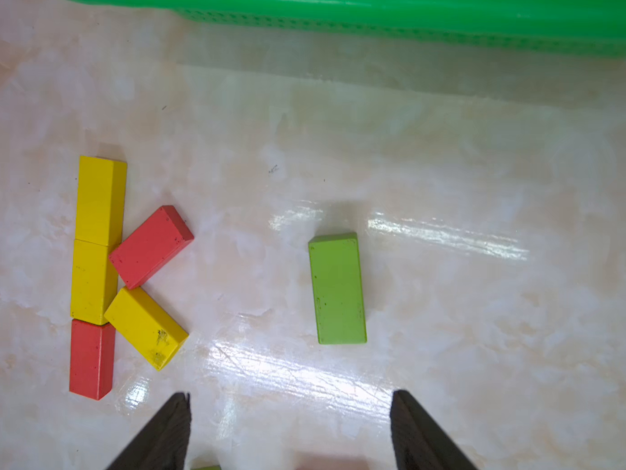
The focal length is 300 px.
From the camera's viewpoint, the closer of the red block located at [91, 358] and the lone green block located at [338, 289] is the lone green block.
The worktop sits 7.8in from the camera.
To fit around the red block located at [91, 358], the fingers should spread 1.4in.
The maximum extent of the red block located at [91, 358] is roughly 2.4in.
